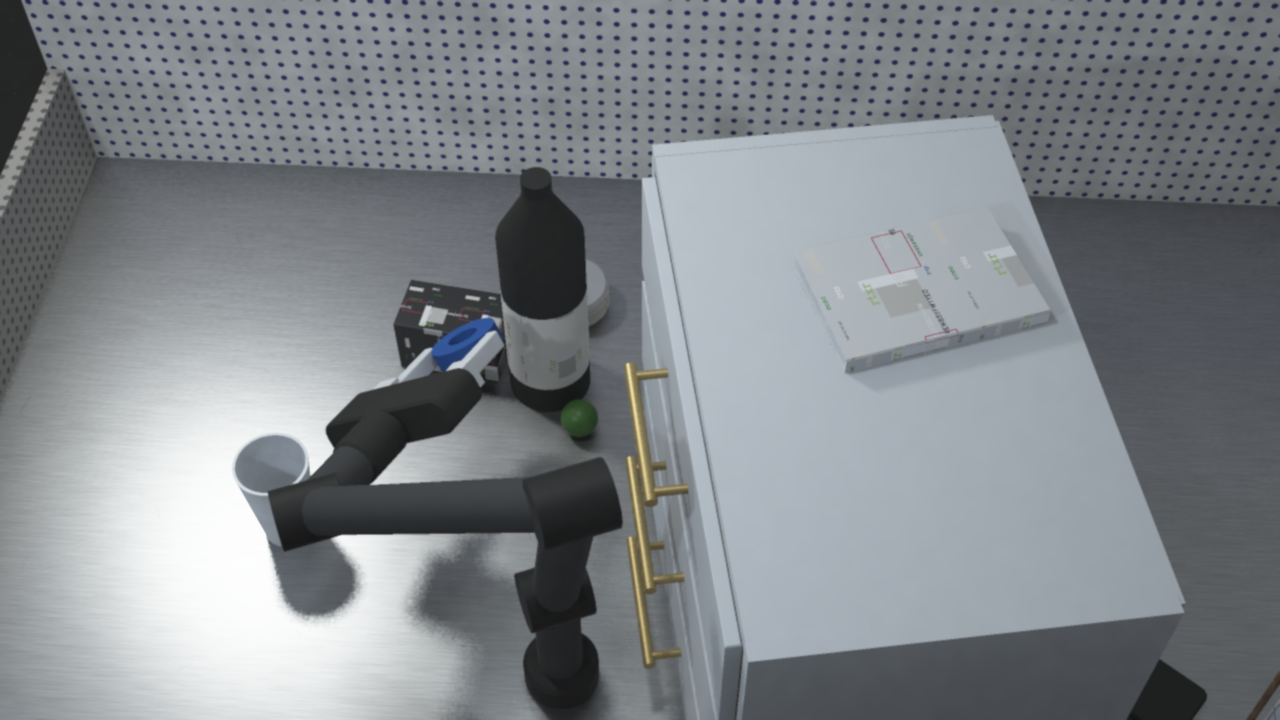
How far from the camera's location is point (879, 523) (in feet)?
3.669

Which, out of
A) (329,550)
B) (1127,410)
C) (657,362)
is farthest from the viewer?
(1127,410)

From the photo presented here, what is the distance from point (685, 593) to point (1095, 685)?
0.349 metres

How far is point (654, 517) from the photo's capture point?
159.3cm

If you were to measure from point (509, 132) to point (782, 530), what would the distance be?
889 mm

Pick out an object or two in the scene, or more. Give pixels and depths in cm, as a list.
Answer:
- ball [579,418]: 164.9 cm

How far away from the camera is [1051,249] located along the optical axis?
1846 millimetres

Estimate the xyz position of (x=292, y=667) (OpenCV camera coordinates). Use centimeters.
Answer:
(-33.4, 29.5, 150.9)

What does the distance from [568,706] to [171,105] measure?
0.888m

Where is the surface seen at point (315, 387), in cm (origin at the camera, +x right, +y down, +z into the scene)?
(-35.5, 3.0, 172.0)

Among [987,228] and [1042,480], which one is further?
[987,228]

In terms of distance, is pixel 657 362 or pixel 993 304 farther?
pixel 657 362

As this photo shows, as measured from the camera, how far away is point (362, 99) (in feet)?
6.046

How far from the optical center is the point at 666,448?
4.522 ft

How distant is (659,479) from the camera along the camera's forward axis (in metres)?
1.486

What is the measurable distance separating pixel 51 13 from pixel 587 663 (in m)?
0.958

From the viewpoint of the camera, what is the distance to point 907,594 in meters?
1.082

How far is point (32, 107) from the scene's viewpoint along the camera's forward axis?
70.59 inches
